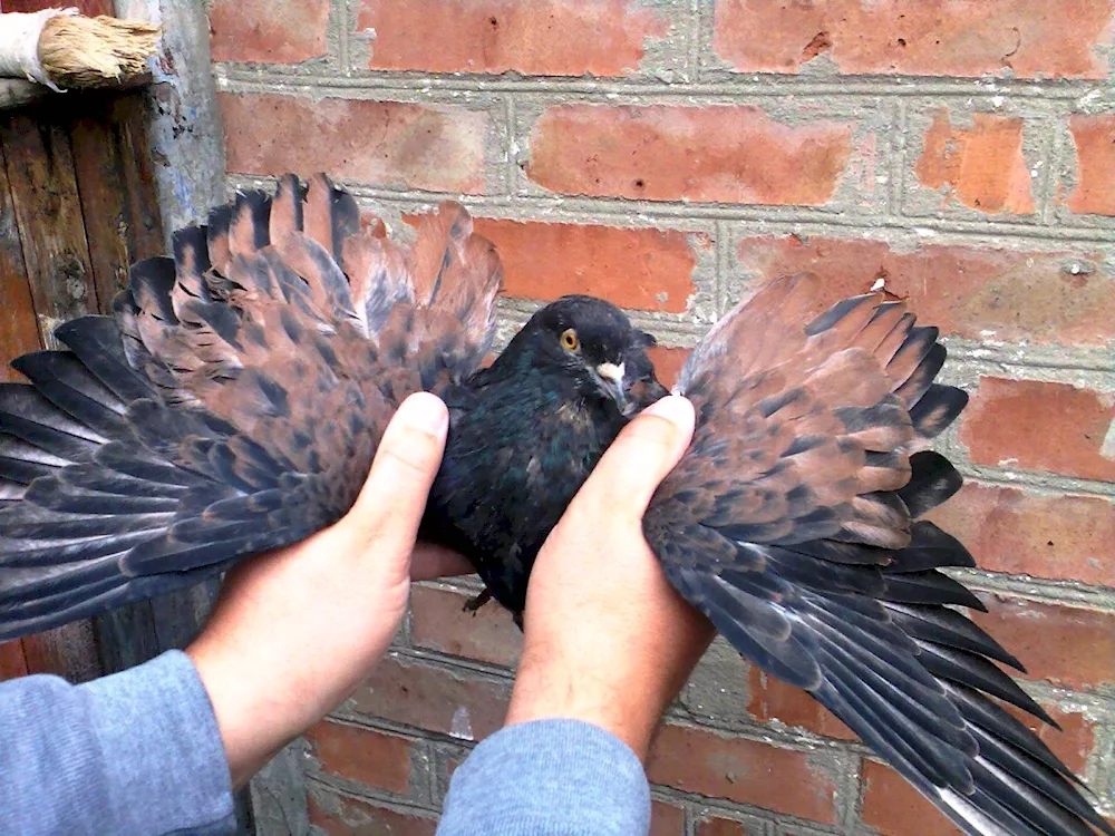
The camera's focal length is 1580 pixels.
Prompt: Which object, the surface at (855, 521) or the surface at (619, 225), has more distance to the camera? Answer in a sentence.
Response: Between the surface at (855, 521) and the surface at (619, 225), the object deeper in the scene is the surface at (619, 225).

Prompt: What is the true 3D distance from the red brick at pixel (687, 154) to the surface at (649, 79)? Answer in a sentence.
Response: Measured in 3D, the distance from the red brick at pixel (687, 154) to the surface at (649, 79) is 5.9 cm.

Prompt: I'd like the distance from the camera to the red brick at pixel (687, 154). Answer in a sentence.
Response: Along the camera's viewing axis, the red brick at pixel (687, 154) is 112.0 cm out.

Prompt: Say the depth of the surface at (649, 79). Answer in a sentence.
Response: The range from the camera to the surface at (649, 79) is 111.6 cm.

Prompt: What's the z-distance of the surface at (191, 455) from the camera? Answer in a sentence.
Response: In camera coordinates, the surface at (191, 455) has a depth of 101.8 cm.

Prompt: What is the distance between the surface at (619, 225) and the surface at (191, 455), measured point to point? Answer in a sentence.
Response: The distance from the surface at (619, 225) to the surface at (191, 455) is 35.4 cm.

